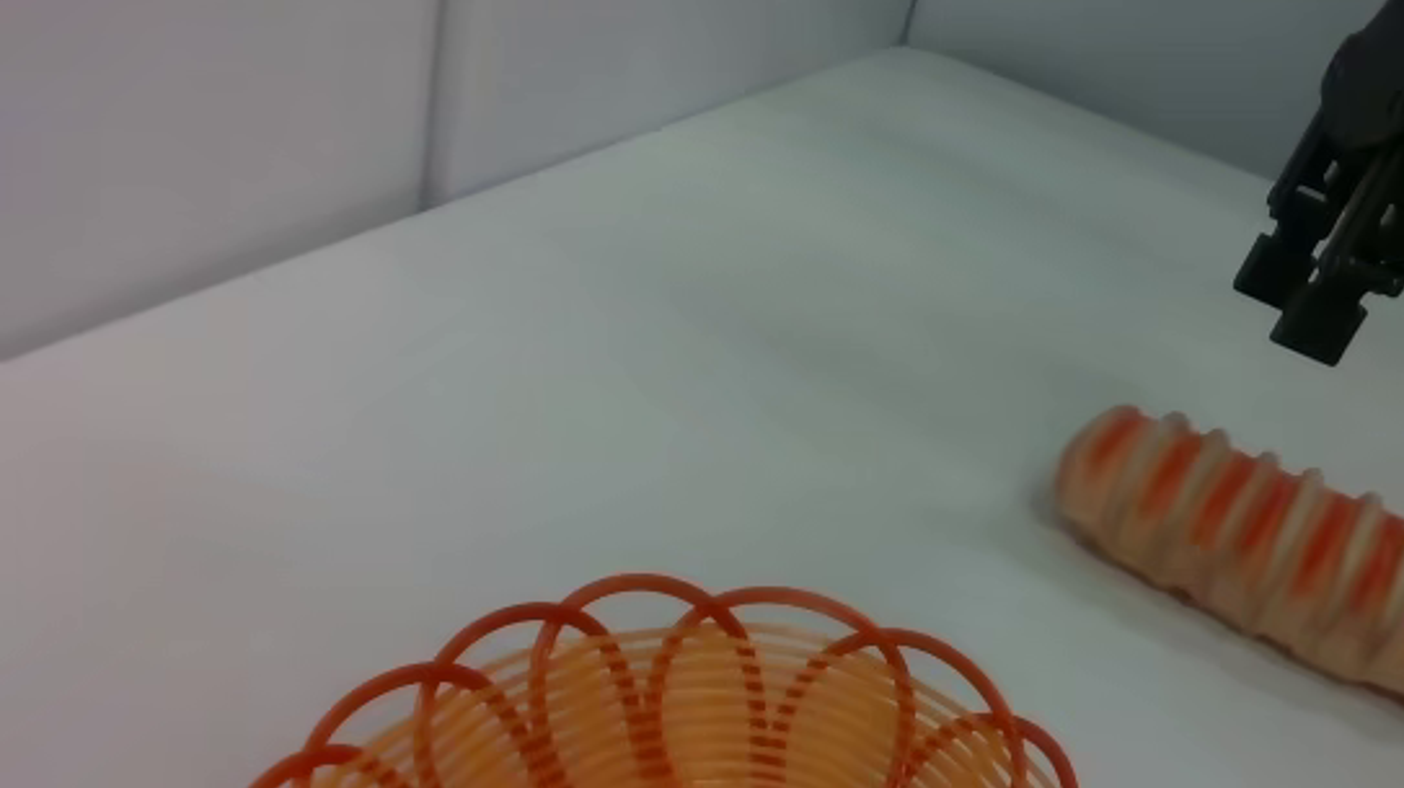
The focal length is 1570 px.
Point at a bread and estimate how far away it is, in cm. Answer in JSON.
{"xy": [1340, 582], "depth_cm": 42.8}
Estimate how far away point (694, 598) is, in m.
0.339
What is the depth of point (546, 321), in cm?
52.3
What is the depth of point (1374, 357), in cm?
65.2
